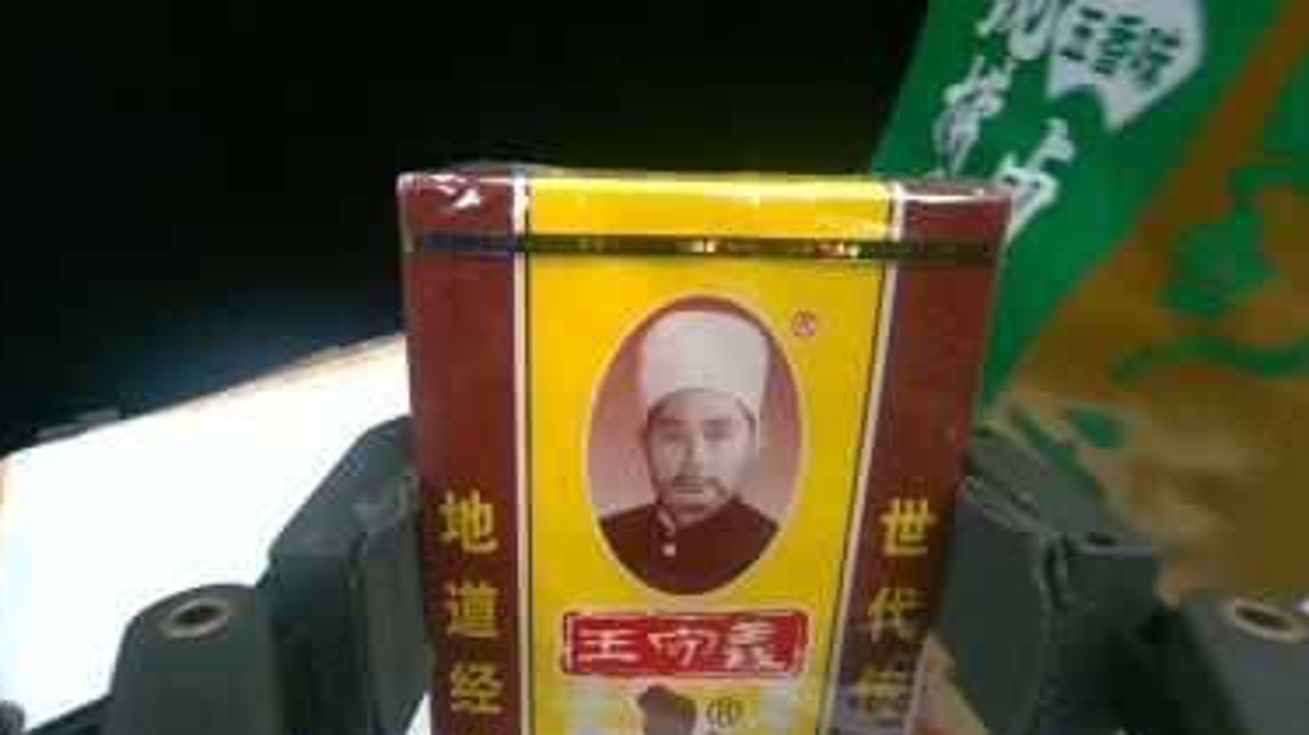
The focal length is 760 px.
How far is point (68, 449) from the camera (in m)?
0.365
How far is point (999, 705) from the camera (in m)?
0.076
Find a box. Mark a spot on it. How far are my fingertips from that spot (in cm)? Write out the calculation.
Where the fingertips would meet: at (664, 463), depth ≈ 11.2 cm
Box: at (694, 337), depth ≈ 7.8 cm
Ahead = object depth - fingertip depth = 7.8 - 11.2 = -3.4 cm
Right of the fingertips ≈ 0.0 cm
Down from the fingertips ≈ -1.5 cm
Total distance = sqrt(ahead^2 + right^2 + down^2) = sqrt((-3.4)^2 + 0.0^2 + (-1.5)^2) = 3.7 cm
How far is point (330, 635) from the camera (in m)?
0.068
